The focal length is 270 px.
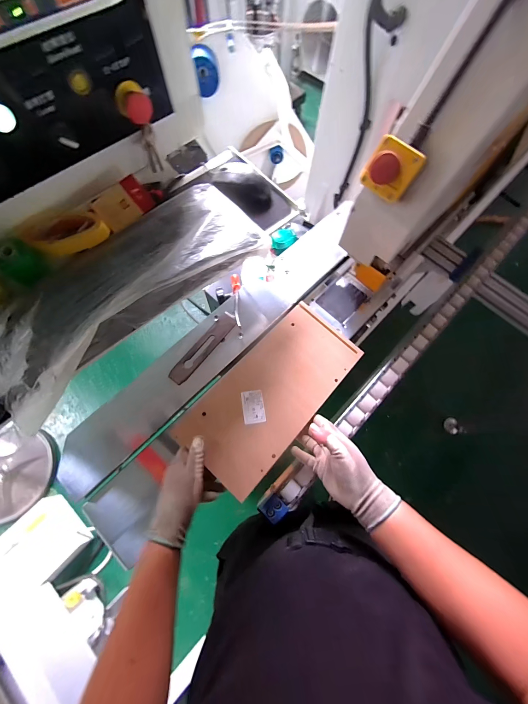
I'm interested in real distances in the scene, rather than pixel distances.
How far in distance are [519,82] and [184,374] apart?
0.626m

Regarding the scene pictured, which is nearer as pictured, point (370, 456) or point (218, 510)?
point (218, 510)

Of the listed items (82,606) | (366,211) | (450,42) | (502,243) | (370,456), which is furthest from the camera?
(370,456)

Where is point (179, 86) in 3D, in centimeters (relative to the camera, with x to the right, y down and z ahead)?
(-14.1, -44.4, 45.9)

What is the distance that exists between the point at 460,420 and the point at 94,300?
2032mm

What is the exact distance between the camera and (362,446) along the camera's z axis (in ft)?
4.913

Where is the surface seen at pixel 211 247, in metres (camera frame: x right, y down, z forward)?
(-0.080, -0.159, 0.418)

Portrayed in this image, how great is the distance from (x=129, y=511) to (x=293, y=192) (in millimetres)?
1567

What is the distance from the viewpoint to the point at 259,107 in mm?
1194

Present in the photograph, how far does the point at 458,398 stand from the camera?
166.2 centimetres

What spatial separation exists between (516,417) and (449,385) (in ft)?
1.123

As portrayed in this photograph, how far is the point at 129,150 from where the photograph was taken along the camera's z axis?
0.479 m

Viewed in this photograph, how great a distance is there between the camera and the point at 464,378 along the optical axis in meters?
1.575

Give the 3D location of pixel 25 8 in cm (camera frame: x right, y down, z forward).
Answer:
(-26.1, -37.5, 30.0)

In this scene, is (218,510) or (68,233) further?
(218,510)

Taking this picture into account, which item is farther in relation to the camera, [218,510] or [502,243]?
[218,510]

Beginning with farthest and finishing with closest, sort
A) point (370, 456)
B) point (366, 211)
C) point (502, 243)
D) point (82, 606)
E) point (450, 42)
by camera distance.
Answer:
point (370, 456)
point (82, 606)
point (502, 243)
point (366, 211)
point (450, 42)

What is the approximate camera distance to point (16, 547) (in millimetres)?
1013

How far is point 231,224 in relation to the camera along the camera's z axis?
17.64 inches

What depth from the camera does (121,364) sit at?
4.915 feet

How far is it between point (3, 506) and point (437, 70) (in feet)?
6.020

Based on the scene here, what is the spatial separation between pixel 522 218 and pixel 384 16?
58.8 cm

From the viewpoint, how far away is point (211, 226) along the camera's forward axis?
0.438 m
